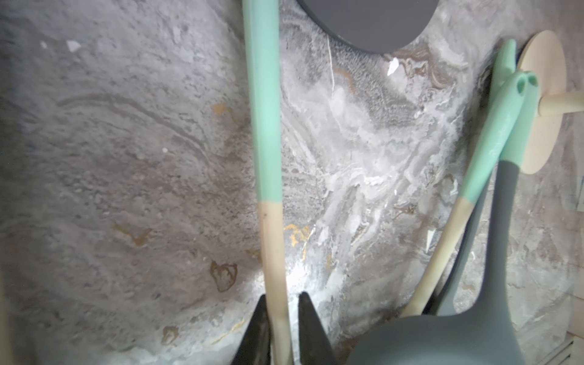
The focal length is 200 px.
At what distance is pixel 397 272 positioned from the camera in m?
0.159

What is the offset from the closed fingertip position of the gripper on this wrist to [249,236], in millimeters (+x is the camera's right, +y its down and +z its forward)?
(-19, -27, 9)

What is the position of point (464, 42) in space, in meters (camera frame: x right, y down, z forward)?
(0.139, -0.106, 0.160)

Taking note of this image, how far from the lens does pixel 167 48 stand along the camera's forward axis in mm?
81

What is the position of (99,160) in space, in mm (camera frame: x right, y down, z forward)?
(-70, -9, 76)

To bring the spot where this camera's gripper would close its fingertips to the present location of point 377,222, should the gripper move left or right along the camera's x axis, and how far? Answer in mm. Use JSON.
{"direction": "right", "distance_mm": 64}

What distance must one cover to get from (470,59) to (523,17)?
93 millimetres

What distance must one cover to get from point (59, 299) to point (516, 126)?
0.287m

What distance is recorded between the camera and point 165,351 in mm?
94

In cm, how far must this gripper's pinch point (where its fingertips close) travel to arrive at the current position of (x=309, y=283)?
3.3

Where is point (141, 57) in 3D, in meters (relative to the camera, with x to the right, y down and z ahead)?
(-0.055, -0.046, 0.078)

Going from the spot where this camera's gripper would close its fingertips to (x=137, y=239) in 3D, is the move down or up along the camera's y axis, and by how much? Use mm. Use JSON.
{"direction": "up", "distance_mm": 30}

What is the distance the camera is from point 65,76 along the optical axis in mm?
70

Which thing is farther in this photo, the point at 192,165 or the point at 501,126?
the point at 501,126

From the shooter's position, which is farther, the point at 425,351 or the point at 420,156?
the point at 420,156

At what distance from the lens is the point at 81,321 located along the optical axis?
80mm

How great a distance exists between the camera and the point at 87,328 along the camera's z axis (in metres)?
0.081

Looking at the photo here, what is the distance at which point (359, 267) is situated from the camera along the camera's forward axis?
14.1 centimetres

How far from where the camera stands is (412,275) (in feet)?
0.551

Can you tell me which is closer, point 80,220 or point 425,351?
point 80,220

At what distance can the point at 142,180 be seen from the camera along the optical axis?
8.2cm

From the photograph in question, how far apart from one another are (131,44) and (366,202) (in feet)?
0.458

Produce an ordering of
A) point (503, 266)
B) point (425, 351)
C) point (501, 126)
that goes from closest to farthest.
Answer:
point (425, 351)
point (503, 266)
point (501, 126)

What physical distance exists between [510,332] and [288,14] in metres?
0.192

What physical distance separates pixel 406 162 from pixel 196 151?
0.459 feet

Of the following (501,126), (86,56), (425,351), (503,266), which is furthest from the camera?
(501,126)
